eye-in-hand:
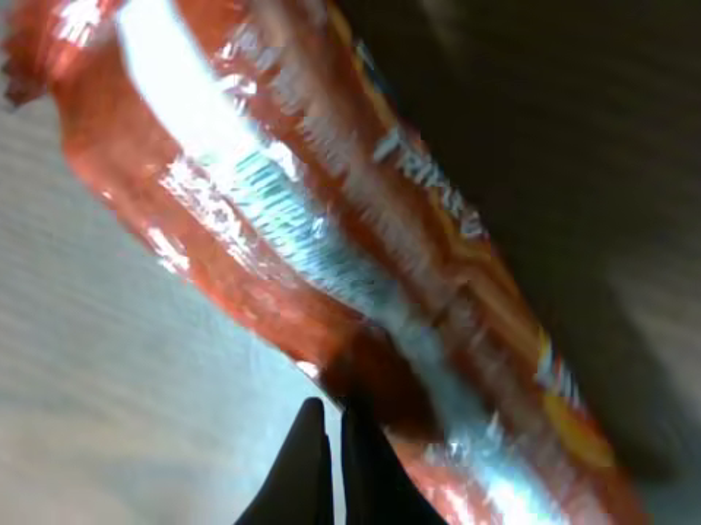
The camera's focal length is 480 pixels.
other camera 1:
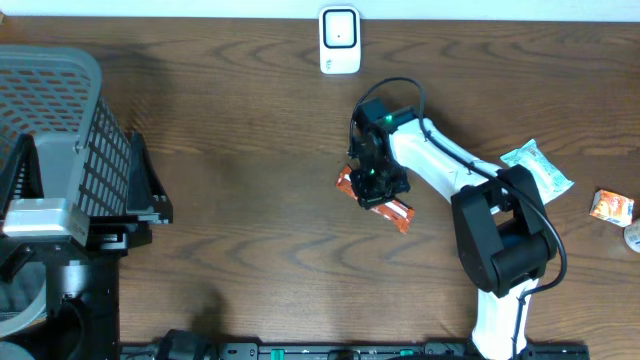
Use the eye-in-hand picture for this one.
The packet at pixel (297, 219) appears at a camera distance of 2.8 inches.
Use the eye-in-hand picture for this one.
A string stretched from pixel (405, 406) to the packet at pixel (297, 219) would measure 1.6 inches.
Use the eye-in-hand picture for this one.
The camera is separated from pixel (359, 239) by 2.8 inches.
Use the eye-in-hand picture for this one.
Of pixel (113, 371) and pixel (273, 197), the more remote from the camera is pixel (113, 371).
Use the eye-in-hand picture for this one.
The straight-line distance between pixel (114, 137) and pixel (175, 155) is 0.4 inches.
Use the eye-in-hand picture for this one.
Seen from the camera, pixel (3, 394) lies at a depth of 5.7 inches.
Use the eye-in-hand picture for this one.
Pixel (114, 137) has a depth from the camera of 2.7 inches.
